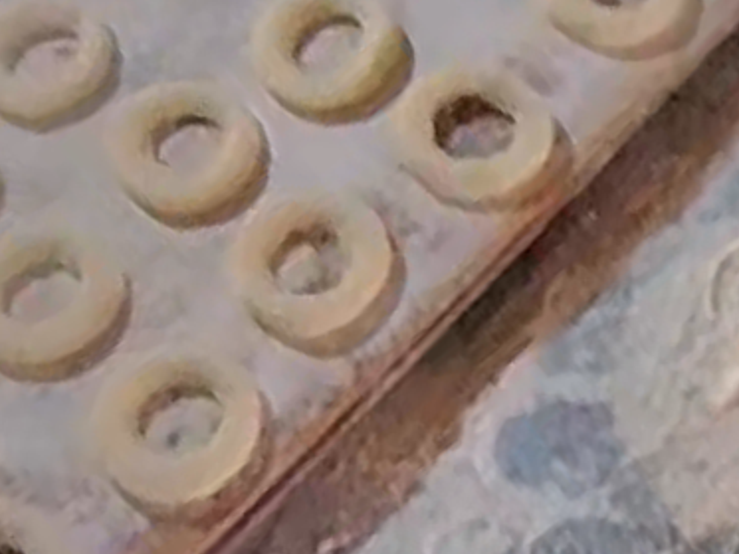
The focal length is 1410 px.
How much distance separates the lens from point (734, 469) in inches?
24.35

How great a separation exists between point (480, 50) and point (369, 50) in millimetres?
56

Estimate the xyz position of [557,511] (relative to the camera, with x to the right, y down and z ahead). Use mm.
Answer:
(84, 105, 628)

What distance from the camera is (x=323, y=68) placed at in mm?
707

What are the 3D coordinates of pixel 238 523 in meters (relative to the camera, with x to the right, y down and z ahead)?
(-0.057, 0.108, 0.616)

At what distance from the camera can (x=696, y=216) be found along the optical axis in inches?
27.23

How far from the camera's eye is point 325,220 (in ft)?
2.18

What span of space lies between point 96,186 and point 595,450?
0.27 meters

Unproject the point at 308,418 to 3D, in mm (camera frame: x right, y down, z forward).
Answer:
(-27, 63, 627)

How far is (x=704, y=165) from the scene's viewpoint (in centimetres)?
71.3

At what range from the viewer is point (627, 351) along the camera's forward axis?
2.156ft

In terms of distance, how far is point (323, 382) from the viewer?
63.0cm

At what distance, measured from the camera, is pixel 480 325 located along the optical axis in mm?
685

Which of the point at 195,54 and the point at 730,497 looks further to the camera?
the point at 195,54

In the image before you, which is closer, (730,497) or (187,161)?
(730,497)

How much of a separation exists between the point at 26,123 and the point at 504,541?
0.32 m

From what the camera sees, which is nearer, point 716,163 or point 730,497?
point 730,497

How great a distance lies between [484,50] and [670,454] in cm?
21.9

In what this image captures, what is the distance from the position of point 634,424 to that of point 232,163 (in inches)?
9.03

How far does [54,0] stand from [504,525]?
0.36 meters

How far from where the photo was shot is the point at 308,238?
2.173 ft
